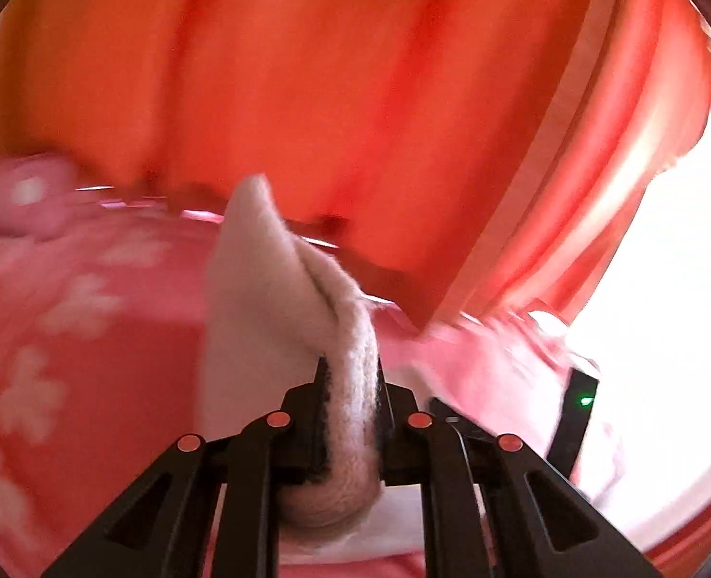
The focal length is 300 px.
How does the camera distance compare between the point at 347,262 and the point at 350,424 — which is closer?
the point at 350,424

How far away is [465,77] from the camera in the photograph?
1.014 ft

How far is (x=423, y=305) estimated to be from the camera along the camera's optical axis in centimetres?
51.8

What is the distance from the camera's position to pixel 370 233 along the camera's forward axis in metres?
0.488

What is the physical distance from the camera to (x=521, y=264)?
61.4 cm

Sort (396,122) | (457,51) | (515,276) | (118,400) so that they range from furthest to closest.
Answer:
1. (515,276)
2. (396,122)
3. (457,51)
4. (118,400)

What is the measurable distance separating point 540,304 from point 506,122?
69.3 cm

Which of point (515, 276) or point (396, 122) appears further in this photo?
point (515, 276)

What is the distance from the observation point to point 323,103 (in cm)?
35.1

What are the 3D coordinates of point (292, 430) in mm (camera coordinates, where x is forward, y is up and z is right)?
(78, -41, -18)

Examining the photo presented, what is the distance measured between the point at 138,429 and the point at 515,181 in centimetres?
53.5

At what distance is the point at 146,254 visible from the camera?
0.351 metres

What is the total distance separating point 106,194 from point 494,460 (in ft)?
1.959

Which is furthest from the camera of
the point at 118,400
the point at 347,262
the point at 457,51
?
the point at 347,262

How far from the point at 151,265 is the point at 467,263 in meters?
0.475

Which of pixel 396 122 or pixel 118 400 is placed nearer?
pixel 118 400

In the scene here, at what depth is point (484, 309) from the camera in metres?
0.676

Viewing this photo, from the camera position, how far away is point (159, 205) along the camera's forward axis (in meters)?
0.428

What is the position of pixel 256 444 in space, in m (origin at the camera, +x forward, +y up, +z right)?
(0.069, -0.042, -0.026)

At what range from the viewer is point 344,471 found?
0.073 meters

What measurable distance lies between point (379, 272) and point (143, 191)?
0.453 metres

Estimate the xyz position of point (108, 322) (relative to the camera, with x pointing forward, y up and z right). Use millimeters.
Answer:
(249, -38, -282)

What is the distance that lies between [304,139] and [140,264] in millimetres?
295
